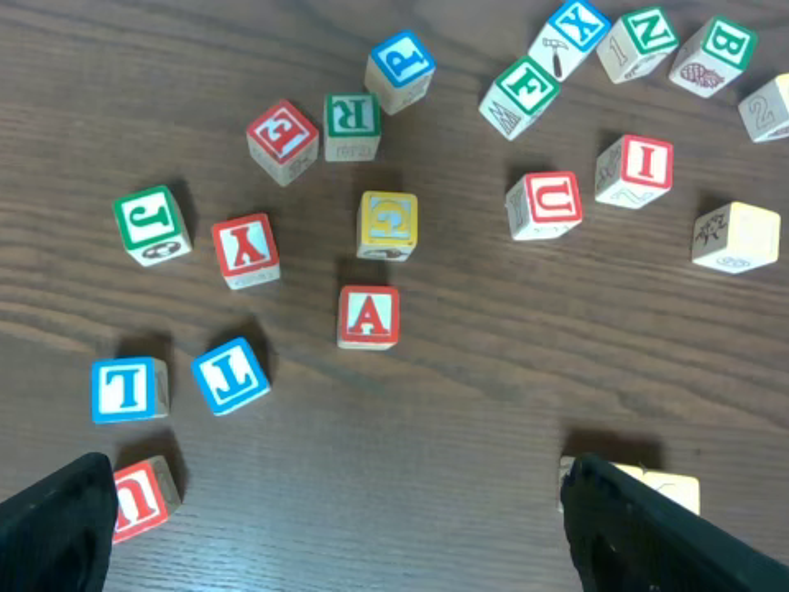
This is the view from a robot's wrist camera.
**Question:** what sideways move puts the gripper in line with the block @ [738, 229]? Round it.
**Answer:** My estimate is 23 cm right.

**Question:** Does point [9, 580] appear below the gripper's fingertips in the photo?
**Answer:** Yes.

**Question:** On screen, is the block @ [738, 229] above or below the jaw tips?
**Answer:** The block @ [738, 229] appears above the jaw tips in the photo.

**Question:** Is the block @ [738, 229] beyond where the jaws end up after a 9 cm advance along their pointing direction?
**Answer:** yes

